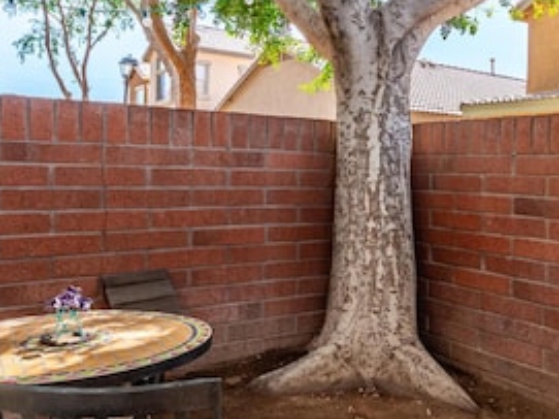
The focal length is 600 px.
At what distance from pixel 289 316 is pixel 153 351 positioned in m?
2.02

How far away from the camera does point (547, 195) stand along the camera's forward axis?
3.03m

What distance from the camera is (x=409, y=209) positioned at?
3.62 metres

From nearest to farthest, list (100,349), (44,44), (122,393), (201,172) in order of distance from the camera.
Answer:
(122,393) < (100,349) < (201,172) < (44,44)

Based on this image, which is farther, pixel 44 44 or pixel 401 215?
pixel 44 44

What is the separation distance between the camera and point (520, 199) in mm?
3196

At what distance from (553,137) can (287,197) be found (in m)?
1.81

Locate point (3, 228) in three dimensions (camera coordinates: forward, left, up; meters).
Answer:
(3.41, 1.37, -0.07)

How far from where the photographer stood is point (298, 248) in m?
4.17

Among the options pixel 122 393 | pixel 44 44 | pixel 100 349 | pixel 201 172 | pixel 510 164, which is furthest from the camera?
pixel 44 44

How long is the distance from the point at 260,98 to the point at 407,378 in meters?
15.1

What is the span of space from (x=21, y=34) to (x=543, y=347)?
1747 cm

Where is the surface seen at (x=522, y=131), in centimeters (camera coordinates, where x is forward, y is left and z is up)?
(318, -138, 44)

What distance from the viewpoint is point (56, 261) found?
3.55 meters

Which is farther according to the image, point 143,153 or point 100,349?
point 143,153

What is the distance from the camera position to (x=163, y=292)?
12.2ft

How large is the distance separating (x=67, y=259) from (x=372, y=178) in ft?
5.68

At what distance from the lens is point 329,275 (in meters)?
4.28

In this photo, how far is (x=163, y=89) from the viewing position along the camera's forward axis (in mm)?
25226

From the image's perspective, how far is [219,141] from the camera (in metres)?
3.88

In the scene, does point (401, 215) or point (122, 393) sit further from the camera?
point (401, 215)

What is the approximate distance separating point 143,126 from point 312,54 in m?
8.53

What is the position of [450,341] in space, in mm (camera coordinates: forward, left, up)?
(3762, -1105, -841)
